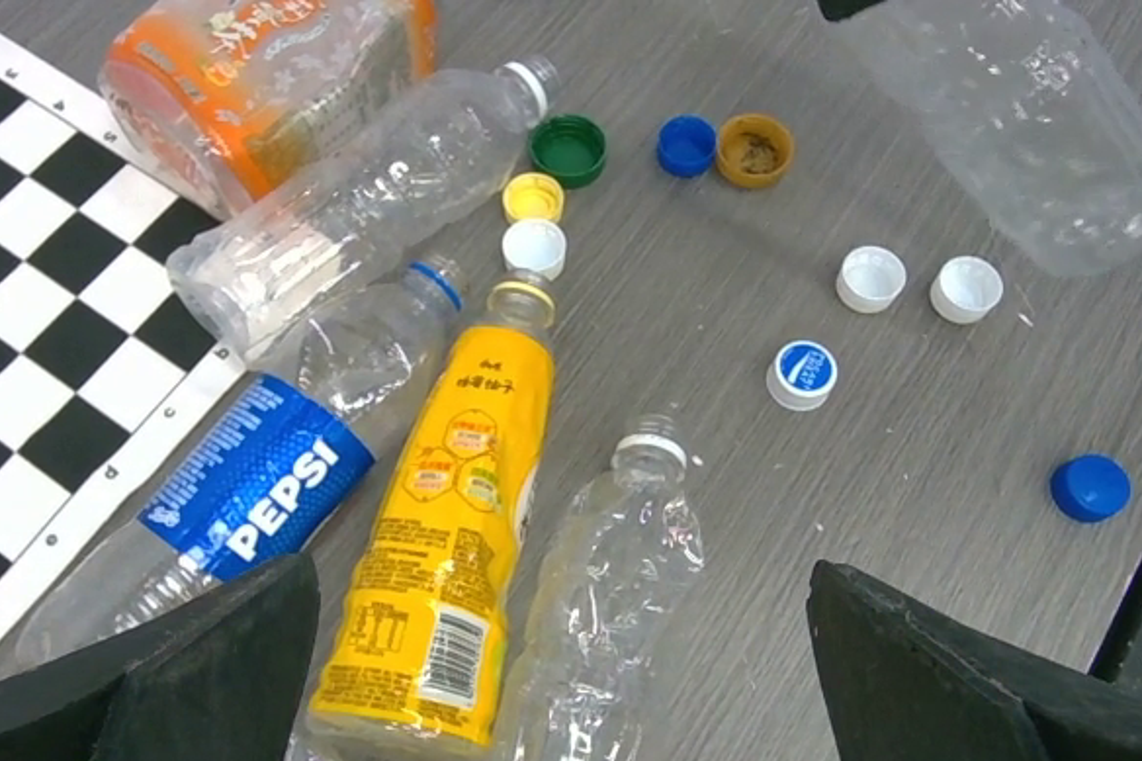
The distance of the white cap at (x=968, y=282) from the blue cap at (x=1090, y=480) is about 11 centimeters.
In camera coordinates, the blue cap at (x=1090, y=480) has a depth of 38 centimeters.
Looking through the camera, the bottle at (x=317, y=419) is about 34 centimeters away.
